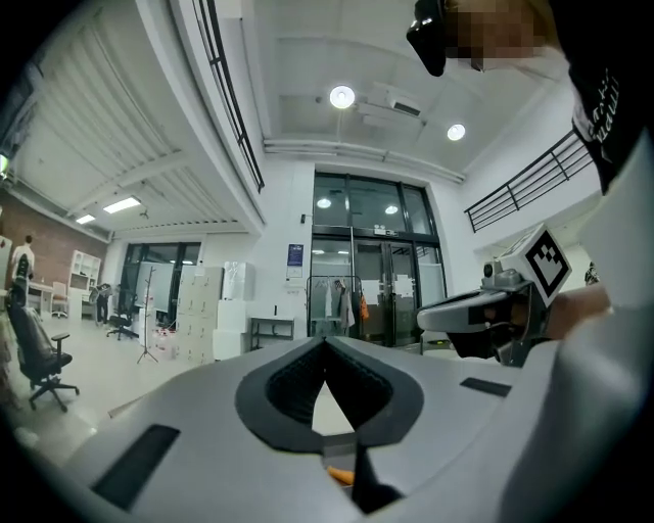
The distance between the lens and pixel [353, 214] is 3.70 m.
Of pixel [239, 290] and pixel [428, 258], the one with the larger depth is pixel [428, 258].
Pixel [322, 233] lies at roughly 3.36 m from the camera.
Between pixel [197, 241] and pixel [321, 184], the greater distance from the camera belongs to pixel [321, 184].
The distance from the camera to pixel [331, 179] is 3.91 m.
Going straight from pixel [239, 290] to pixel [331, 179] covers 3.54 m.
